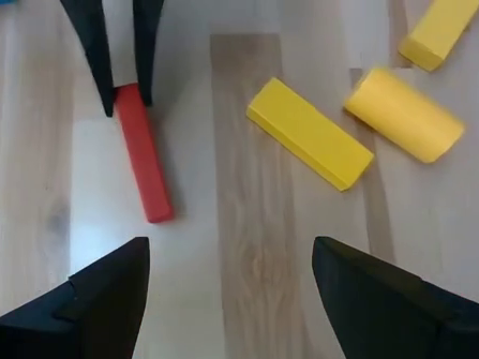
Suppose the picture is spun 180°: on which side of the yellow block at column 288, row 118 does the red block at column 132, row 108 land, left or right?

right

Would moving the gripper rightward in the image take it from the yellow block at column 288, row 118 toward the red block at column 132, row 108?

no

